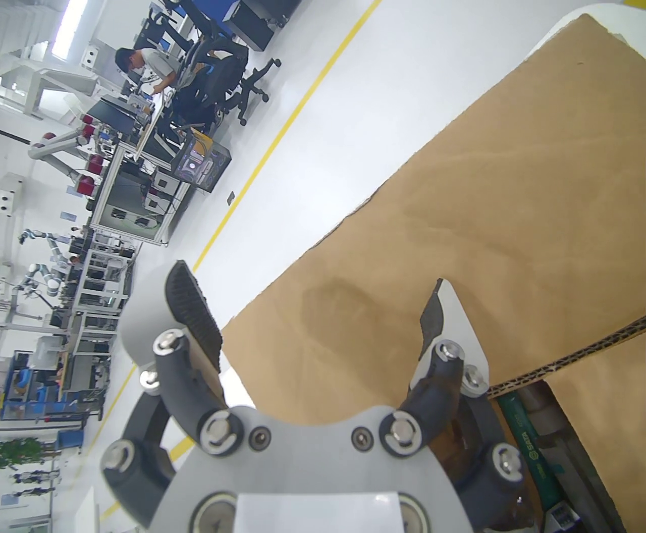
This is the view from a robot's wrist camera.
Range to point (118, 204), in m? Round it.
2.82 meters.
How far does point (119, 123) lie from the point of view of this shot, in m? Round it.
2.18 meters.
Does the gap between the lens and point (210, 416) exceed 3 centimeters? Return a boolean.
True
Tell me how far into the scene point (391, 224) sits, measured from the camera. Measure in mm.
126 millimeters.
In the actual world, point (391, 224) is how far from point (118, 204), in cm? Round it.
370 centimeters.
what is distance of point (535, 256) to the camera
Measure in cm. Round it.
10 centimeters.
